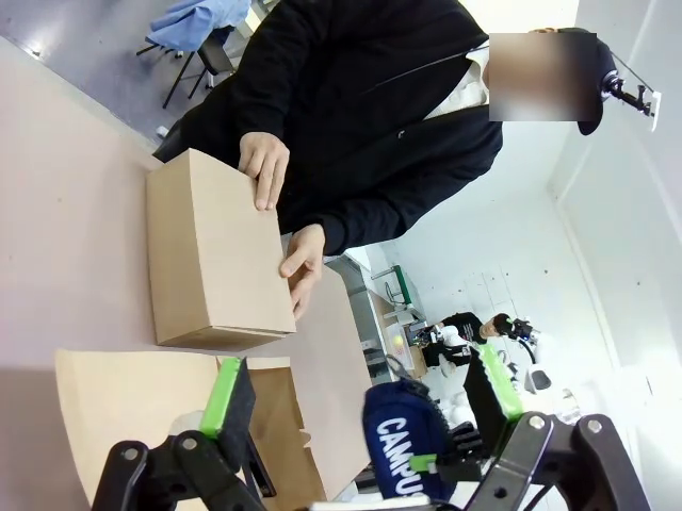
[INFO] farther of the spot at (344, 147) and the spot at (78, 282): The spot at (344, 147).
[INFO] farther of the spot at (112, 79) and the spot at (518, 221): The spot at (518, 221).
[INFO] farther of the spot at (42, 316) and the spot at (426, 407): The spot at (426, 407).
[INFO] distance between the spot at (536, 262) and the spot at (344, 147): 3310 millimeters.
